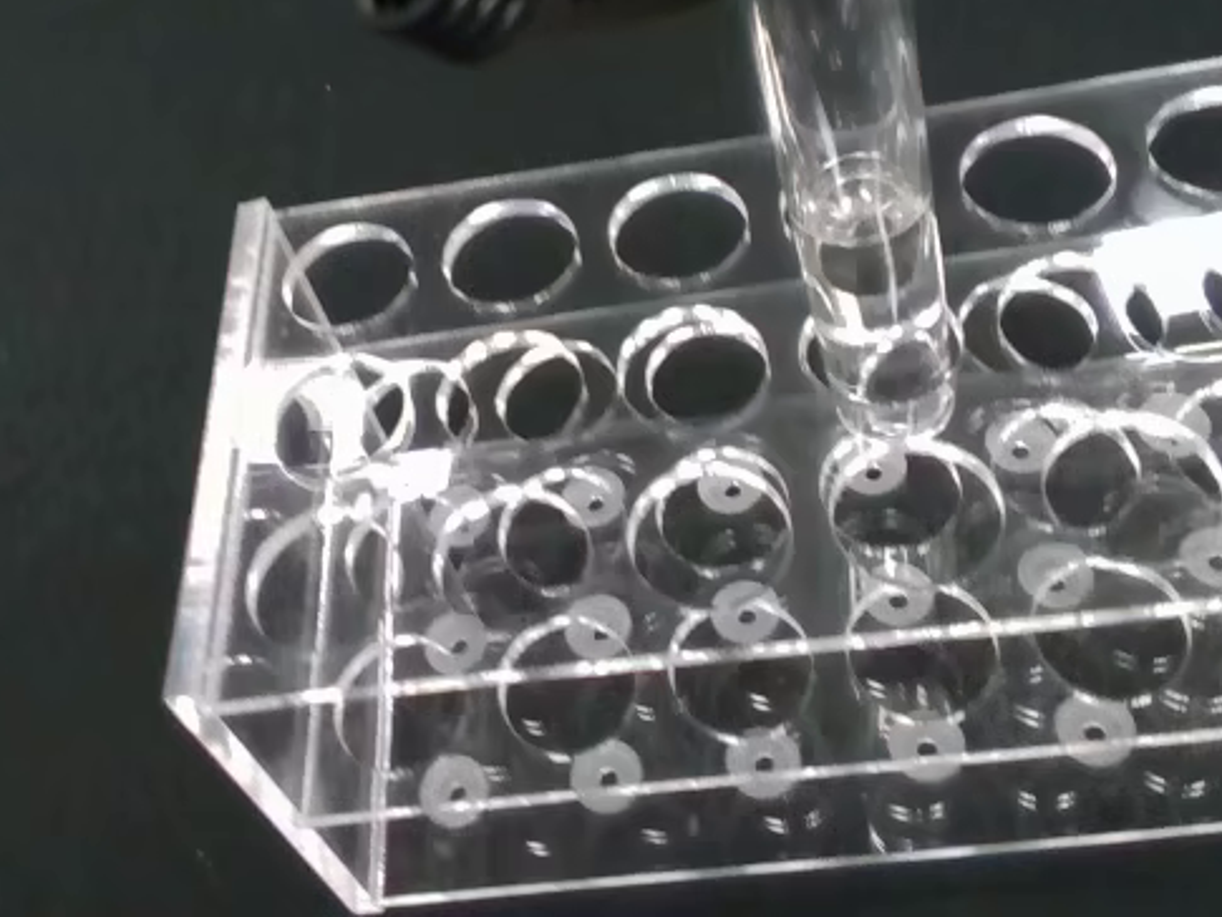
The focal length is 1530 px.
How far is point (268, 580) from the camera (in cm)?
19.8
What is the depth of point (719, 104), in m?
0.324
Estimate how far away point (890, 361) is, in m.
0.195
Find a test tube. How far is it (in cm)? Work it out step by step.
Location: (830, 11)
Endpoints: (772, 138), (924, 119)
Size in pixels = sqrt((924 - 772)^2 + (138 - 119)^2) = 153 px
Physical size ≈ 1.7 cm
Distance from the camera = focal length * physical size / size in pixels = 1530 * 1.7 / 153 = 17.0 cm
